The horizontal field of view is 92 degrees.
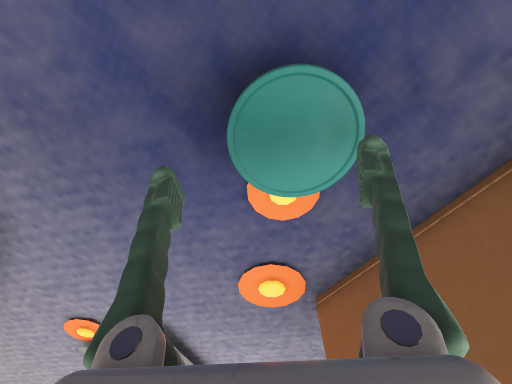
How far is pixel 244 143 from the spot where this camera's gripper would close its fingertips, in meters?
0.045

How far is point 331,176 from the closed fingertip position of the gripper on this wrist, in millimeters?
79

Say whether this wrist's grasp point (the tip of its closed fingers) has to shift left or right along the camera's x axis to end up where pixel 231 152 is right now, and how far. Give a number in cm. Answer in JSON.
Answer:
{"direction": "left", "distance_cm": 2.7}

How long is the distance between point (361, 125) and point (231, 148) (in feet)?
0.353

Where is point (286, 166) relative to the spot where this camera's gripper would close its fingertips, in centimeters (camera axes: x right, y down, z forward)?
(2.1, -0.8, 4.4)

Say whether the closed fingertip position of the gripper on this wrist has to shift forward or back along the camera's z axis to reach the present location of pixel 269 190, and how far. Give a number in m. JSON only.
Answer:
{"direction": "forward", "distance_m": 0.056}

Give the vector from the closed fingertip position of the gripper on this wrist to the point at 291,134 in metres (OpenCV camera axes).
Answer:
(0.023, -0.033, 0.028)

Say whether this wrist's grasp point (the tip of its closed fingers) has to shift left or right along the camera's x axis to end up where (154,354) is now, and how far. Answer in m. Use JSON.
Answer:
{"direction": "left", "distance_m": 0.034}

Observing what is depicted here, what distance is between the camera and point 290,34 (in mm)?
215

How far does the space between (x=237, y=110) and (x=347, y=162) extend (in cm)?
10.5

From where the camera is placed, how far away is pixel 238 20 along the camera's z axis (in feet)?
0.692

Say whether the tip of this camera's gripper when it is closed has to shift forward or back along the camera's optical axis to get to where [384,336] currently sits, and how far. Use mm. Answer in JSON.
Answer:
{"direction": "back", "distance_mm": 115}

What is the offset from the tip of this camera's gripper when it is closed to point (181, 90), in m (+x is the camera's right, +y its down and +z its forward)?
(-0.080, -0.085, 0.067)

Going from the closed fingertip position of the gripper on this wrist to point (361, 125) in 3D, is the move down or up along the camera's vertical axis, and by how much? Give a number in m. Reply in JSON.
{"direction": "up", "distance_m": 0.038}

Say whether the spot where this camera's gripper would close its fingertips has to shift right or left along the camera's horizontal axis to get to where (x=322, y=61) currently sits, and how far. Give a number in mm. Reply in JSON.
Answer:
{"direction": "right", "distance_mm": 55}

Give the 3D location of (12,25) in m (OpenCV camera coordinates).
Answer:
(-0.215, -0.147, 0.216)

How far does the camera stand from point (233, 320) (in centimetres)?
46.2

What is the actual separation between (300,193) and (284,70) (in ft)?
0.353

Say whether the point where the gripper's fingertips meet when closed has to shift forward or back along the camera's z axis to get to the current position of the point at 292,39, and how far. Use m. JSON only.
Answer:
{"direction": "forward", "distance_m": 0.041}

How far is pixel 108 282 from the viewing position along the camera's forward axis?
40.9 cm
